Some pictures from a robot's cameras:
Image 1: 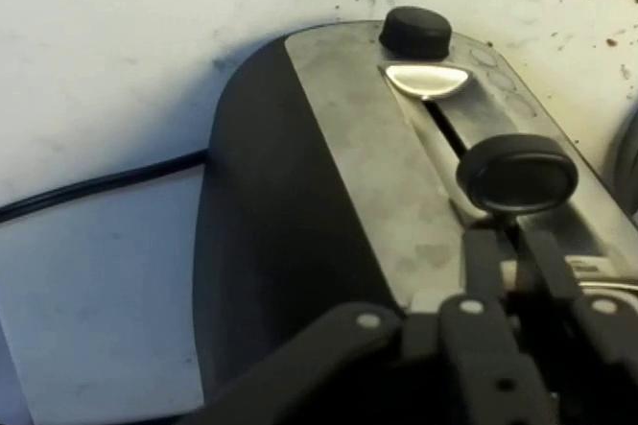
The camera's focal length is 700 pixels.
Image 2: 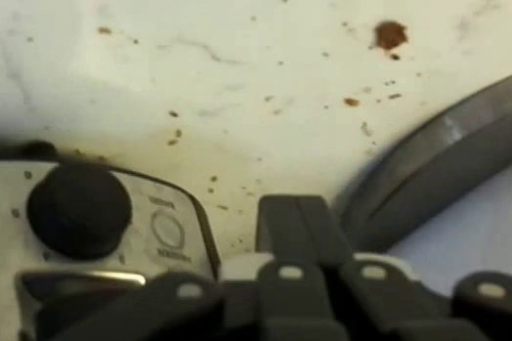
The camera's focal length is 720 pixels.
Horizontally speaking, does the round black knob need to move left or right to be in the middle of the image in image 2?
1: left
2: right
2

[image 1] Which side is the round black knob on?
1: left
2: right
2

